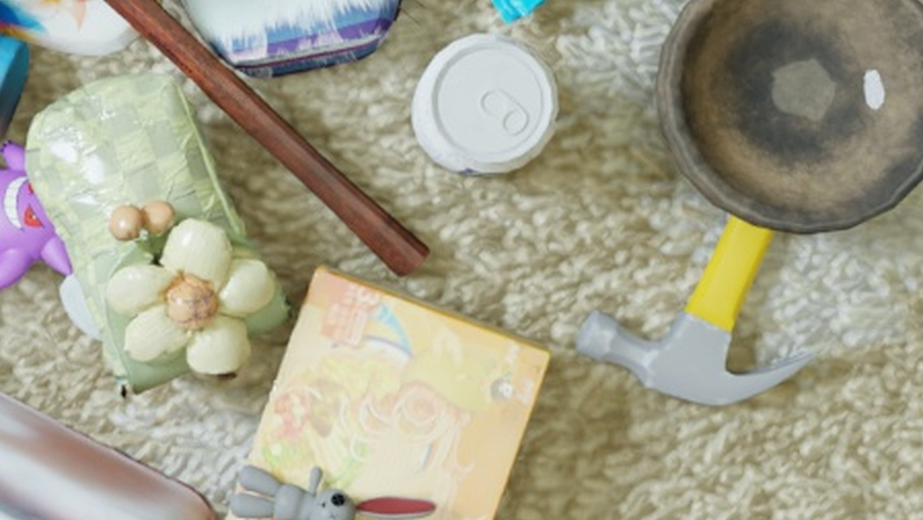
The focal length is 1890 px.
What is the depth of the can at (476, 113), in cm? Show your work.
Opposite edges: (410, 106), (558, 106)
True span ≈ 8.5 cm
Apparent span = 558 - 410 = 148 px
Distance = focal length · true span / apparent span = 1890 · 8.5 / 148 = 108.5 cm
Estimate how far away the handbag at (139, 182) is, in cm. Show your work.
Opposite edges: (100, 79), (240, 373)
True span ≈ 18.5 cm
Apparent span = √((240 - 100)² + (373 - 79)²) = 326 px
Distance = focal length · true span / apparent span = 1890 · 18.5 / 326 = 107.3 cm
